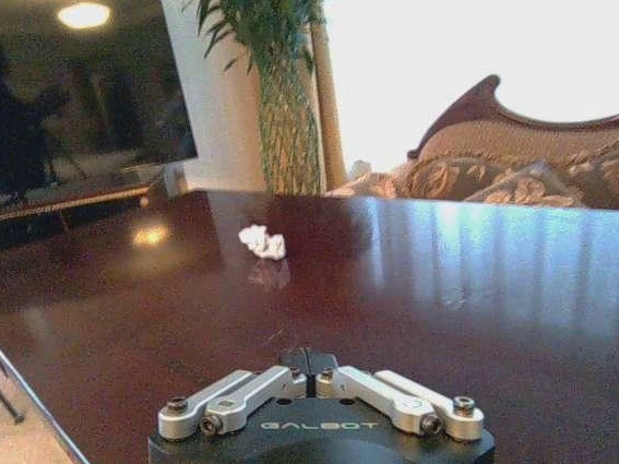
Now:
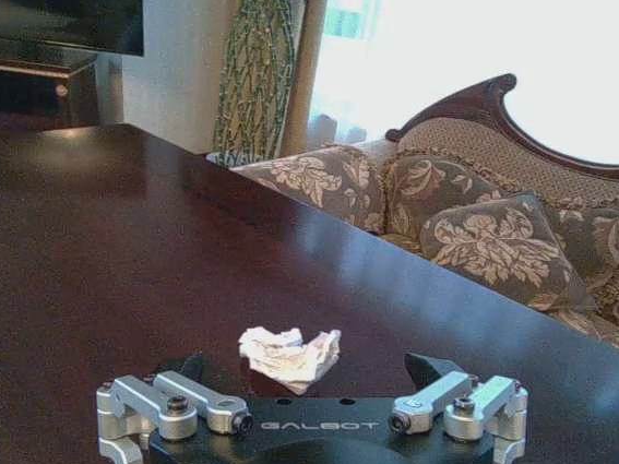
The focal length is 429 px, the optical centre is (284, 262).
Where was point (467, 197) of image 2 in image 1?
[483, 182]
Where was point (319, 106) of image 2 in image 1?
[353, 155]
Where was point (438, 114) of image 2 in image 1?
[444, 124]
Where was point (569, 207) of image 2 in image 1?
[576, 162]
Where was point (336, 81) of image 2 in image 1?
[359, 127]
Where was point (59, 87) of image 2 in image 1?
[142, 200]
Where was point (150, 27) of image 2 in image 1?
[198, 135]
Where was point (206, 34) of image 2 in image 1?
[242, 126]
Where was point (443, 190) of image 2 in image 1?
[461, 183]
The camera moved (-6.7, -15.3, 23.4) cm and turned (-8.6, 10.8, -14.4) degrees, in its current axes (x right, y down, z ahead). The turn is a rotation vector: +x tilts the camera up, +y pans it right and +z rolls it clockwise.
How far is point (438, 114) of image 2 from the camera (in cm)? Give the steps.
Same point in image 1: (444, 124)
Lens distortion: small
Without the rotation = (444, 124) rotated by (8.6, -10.8, 14.4) degrees = (400, 95)
Disparity in x = 400 - 438 = -38 px
Pixels from centre = 400 - 284 = 116 px
Depth = (focal length * move right - pixels from centre * move ahead) / disparity = (429 * (-6.7) - 116 * 23.4) / (-38) = (-2874.3 - 2714.4) / (-38) = -5588.7 / (-38) = 147.1 cm
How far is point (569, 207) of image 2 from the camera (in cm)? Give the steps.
Same point in image 1: (576, 162)
Lens distortion: small
Without the rotation = (576, 162) rotated by (8.6, -10.8, 14.4) degrees = (499, 168)
Disparity in x = 499 - 569 = -70 px
Pixels from centre = 499 - 284 = 215 px
Depth = (focal length * move right - pixels from centre * move ahead) / disparity = (429 * (-6.7) - 215 * 23.4) / (-70) = (-2874.3 - 5031) / (-70) = -7905.3 / (-70) = 112.9 cm
